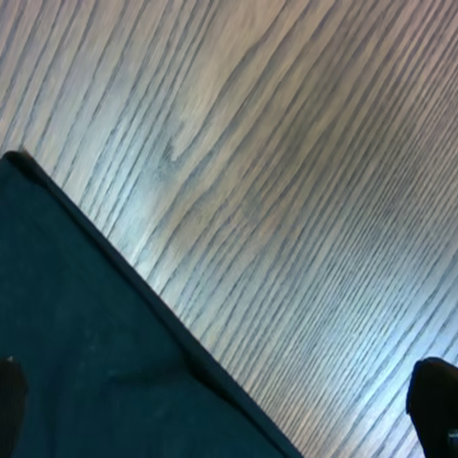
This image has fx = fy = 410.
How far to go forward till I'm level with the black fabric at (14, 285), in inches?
4.9
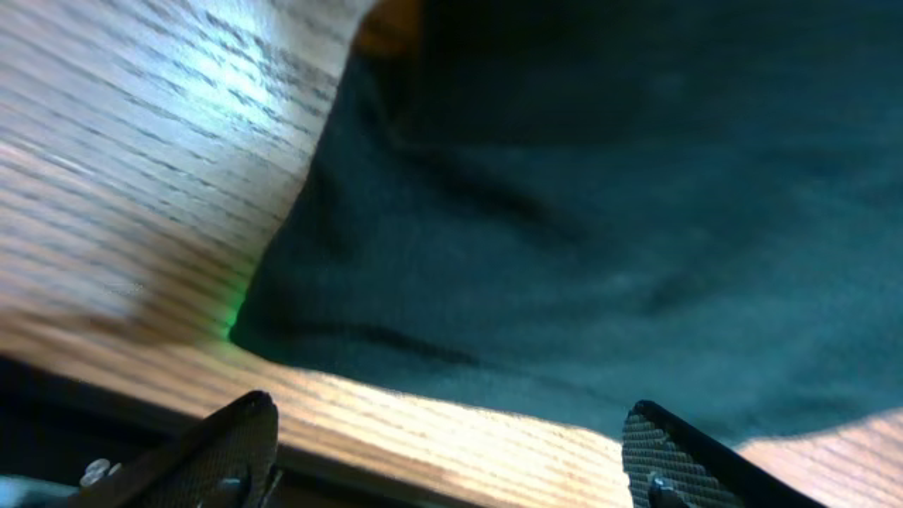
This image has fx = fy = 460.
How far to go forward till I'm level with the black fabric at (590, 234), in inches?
0.4
